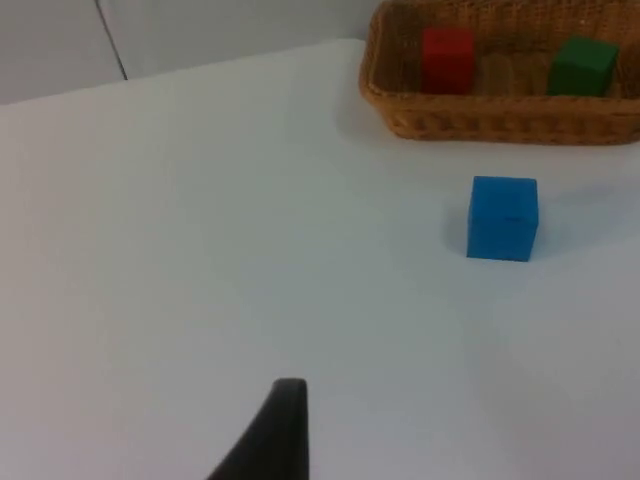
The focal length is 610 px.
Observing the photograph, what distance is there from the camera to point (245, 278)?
51.0 cm

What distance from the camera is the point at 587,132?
1.848ft

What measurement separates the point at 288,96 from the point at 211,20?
0.12 meters

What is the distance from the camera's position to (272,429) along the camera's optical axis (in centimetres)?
9.3

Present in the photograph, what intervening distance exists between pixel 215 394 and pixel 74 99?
43.0cm

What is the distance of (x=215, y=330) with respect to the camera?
0.48m

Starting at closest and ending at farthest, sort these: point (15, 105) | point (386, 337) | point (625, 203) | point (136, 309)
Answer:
point (386, 337), point (136, 309), point (625, 203), point (15, 105)

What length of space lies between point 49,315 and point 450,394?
32.1 centimetres

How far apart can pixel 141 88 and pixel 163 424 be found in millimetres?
425

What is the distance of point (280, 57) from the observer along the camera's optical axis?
0.73 m

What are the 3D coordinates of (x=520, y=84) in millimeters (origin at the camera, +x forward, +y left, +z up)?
(640, -204, 173)

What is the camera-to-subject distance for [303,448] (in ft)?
0.31

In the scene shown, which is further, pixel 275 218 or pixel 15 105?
pixel 15 105

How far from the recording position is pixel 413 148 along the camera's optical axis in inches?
23.76

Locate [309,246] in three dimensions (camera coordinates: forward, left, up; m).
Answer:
(0.528, 0.012, 0.004)

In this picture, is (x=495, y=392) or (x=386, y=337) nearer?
(x=495, y=392)

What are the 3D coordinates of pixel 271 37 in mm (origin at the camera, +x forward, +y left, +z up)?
(722, 61, 251)

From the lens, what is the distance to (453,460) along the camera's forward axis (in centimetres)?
39.7

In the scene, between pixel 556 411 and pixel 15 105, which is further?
pixel 15 105

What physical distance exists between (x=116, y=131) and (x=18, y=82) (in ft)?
0.44

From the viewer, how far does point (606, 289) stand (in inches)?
18.75

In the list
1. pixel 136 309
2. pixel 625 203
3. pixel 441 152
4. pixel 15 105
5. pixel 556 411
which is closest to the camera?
pixel 556 411

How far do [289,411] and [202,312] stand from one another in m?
0.40
